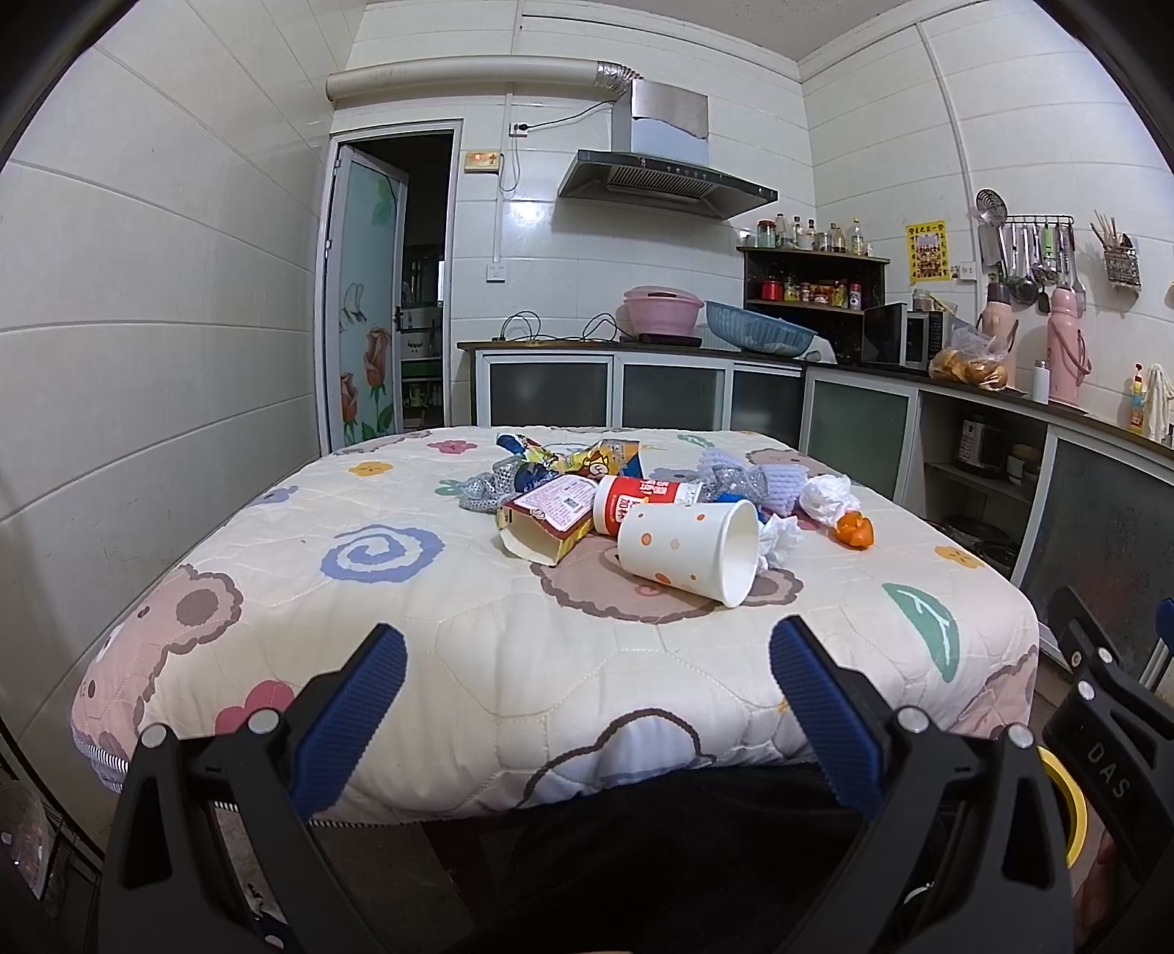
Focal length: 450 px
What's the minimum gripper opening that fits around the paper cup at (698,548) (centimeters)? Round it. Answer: 5 centimeters
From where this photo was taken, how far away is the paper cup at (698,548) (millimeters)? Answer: 268 millimeters
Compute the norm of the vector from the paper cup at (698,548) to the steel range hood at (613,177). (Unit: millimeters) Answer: 1983 millimeters
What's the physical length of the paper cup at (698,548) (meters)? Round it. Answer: 0.10 meters
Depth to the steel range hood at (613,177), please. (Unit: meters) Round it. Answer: 1.62 meters
